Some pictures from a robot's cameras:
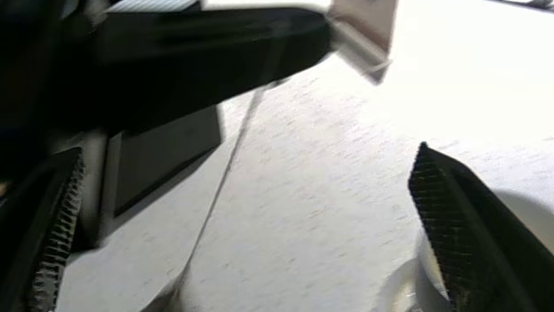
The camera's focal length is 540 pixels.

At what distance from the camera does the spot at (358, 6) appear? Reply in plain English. 57.6 cm, roughly.
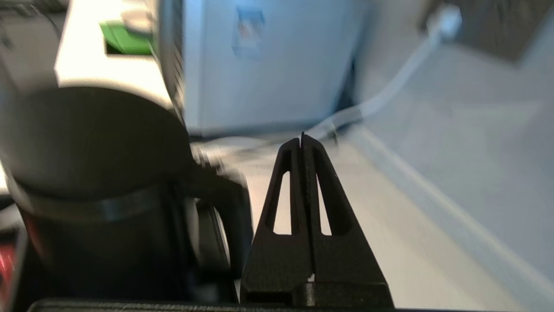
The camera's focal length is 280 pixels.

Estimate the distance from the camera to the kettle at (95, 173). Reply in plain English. I'd estimate 17.0 cm.
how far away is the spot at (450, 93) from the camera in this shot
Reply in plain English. Approximately 44.0 cm.
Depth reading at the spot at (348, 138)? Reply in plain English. 65.1 cm or so.
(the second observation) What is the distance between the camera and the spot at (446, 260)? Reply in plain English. The spot at (446, 260) sits about 39.5 cm away.
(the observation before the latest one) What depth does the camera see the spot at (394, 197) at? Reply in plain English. Looks like 46.7 cm.
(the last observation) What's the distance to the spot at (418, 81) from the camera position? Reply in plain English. It's 48.4 cm away.
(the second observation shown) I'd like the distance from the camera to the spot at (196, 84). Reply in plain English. The camera is 45.8 cm from the spot at (196, 84).
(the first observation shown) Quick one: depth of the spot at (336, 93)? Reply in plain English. Looks like 55.9 cm.
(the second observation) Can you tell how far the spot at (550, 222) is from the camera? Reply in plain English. It's 36.5 cm away.
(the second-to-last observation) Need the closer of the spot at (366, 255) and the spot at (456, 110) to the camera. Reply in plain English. The spot at (366, 255) is the nearer one.
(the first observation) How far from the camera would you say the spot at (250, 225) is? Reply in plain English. Approximately 45.5 cm.
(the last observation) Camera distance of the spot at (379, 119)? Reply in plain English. Depth: 58.5 cm.
